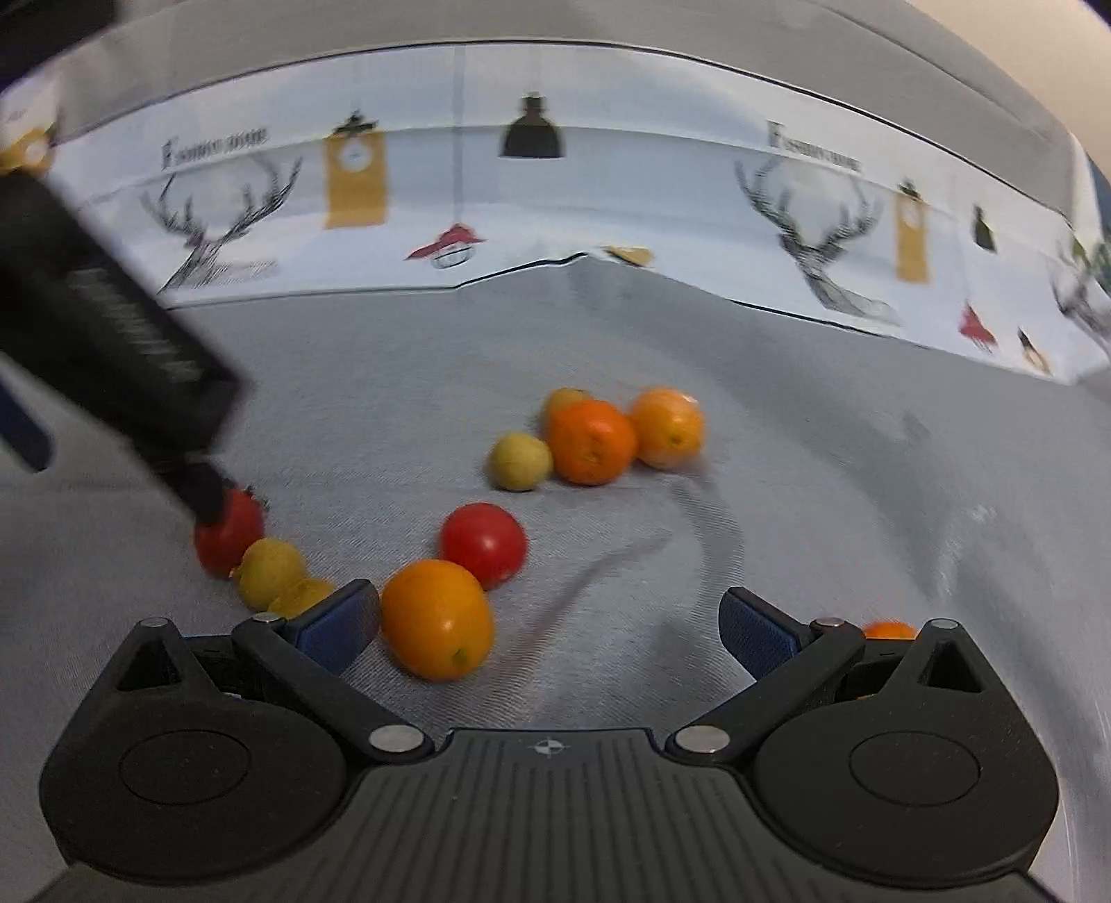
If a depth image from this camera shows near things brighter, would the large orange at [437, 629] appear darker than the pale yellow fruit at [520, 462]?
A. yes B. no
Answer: B. no
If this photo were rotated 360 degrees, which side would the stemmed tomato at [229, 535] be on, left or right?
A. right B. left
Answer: B. left
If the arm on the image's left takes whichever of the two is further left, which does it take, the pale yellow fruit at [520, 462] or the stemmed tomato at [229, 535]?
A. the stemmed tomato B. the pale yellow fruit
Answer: A. the stemmed tomato
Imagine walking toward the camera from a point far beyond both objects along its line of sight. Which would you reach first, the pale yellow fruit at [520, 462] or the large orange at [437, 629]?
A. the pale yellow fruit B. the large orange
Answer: A. the pale yellow fruit
